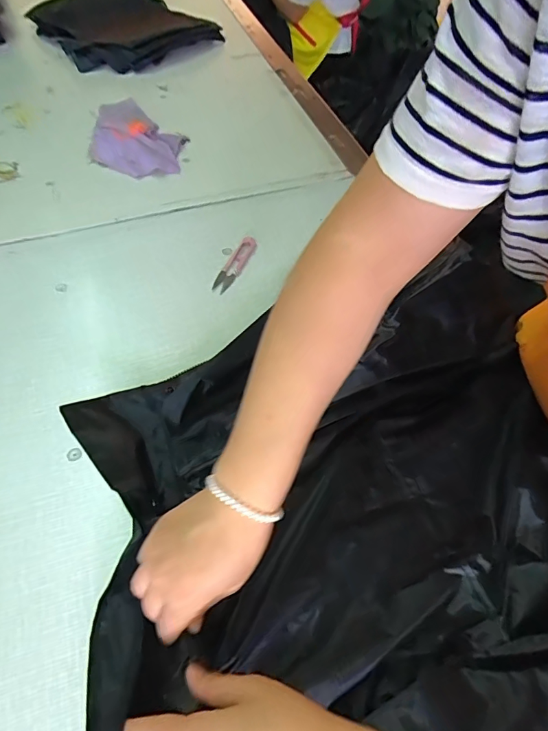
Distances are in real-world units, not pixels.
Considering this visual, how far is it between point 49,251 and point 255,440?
1.536ft

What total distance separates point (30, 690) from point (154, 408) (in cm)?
24.4

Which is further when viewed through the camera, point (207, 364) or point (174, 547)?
point (207, 364)

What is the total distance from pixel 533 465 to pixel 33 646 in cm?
47.0

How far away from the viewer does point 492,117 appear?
0.22m

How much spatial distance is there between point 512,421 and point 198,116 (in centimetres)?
78.7

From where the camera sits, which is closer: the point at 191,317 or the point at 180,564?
the point at 180,564

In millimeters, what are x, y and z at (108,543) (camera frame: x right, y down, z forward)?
(-151, 161, 390)

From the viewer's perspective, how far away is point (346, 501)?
40.5cm

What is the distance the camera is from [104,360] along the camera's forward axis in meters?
0.50

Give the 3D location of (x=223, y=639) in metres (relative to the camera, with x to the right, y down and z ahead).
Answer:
(-0.040, 0.217, 0.340)

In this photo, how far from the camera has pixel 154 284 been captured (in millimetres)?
563

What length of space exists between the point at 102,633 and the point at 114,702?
0.165 feet

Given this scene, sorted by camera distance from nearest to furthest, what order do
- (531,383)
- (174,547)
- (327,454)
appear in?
(174,547)
(327,454)
(531,383)

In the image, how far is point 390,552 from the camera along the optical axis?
0.38 metres

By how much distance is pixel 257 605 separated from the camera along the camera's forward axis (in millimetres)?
354

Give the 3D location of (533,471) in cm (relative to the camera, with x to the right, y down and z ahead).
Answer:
(25.0, 10.2, 41.4)

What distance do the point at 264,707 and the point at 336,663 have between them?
0.302 ft

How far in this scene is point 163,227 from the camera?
0.62 metres

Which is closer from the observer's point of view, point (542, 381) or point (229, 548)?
point (229, 548)

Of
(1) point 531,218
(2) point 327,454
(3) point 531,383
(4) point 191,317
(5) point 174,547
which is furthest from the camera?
(4) point 191,317

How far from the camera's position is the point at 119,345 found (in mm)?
511

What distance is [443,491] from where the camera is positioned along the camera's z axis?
41.0cm
